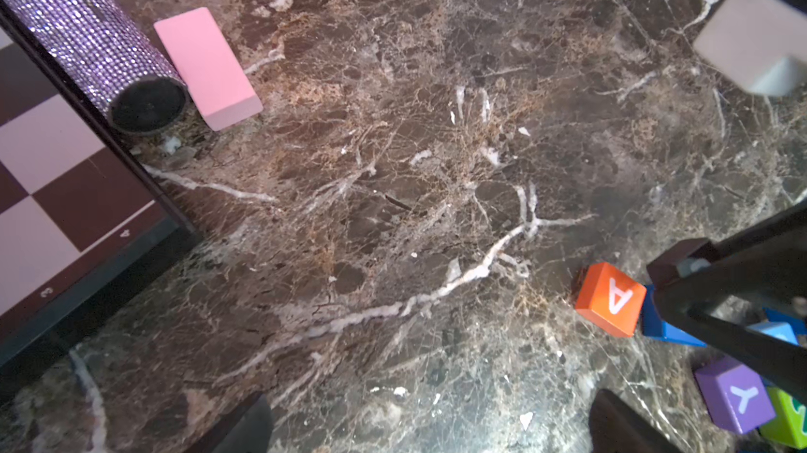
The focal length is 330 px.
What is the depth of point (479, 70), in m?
0.23
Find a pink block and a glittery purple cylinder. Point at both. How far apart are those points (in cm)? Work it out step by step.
Pink block: at (200, 51), depth ≈ 17.7 cm
Glittery purple cylinder: at (145, 106), depth ≈ 16.0 cm
Gap across the image ≈ 3.7 cm
Depth gap = 17.7 - 16.0 = 1.7 cm
Distance = sqrt(gap across the image^2 + depth gap^2) = sqrt(3.7^2 + 1.7^2) = 4.1 cm
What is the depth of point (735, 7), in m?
0.09
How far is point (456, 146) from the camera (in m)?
0.21
